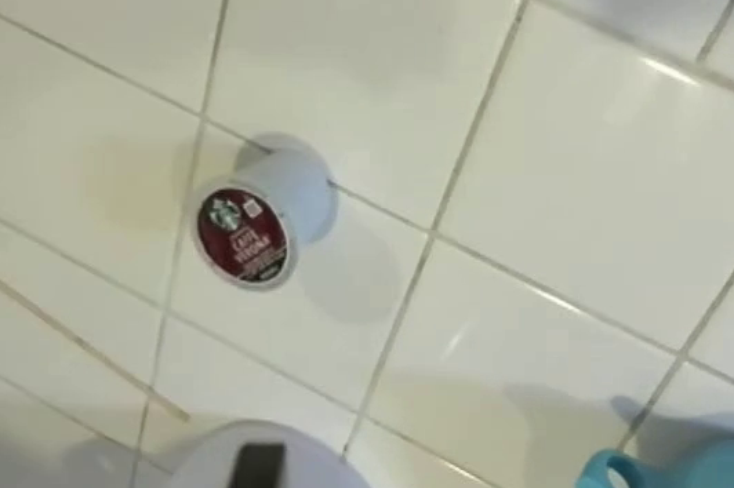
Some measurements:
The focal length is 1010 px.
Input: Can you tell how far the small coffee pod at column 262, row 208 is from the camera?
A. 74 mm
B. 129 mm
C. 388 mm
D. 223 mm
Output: C.
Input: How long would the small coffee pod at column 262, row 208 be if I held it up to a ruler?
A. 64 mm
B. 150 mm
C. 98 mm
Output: A.
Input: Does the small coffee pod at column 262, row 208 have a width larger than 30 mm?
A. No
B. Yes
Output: B.
